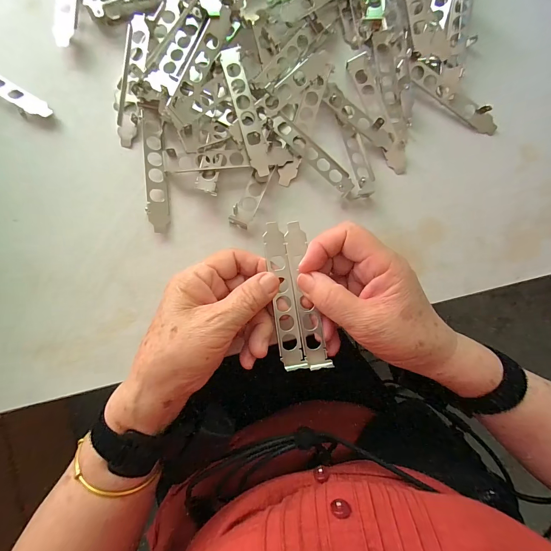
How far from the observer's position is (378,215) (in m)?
0.301

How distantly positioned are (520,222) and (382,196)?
0.482 feet

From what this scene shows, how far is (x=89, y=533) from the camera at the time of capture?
217mm

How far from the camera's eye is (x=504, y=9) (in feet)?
1.029

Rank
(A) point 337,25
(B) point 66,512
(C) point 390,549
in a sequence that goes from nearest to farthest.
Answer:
(C) point 390,549 < (B) point 66,512 < (A) point 337,25

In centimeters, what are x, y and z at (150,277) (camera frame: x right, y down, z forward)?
(-11.8, 0.2, 28.3)

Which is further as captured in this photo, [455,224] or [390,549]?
[455,224]

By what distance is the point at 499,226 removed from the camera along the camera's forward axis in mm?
308

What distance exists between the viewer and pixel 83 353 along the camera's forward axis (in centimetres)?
27.6

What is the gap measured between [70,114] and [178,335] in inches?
9.63

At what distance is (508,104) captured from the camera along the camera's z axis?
0.313 m

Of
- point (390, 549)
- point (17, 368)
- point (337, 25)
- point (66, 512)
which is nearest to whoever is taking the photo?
point (390, 549)

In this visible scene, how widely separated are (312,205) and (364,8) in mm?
200

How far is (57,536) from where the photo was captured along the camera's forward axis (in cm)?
21.5

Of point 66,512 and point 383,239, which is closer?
point 66,512

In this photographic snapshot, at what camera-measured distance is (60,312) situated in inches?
10.91

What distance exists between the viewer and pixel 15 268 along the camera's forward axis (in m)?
0.276

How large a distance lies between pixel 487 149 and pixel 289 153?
20.8 centimetres

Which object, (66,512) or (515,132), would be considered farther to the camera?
(515,132)

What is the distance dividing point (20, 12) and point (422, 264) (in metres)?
0.462

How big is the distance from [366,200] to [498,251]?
0.146 m

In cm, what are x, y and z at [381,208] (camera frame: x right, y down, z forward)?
(10.6, -6.7, 30.1)

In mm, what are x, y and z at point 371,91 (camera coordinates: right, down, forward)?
(95, -182, 296)
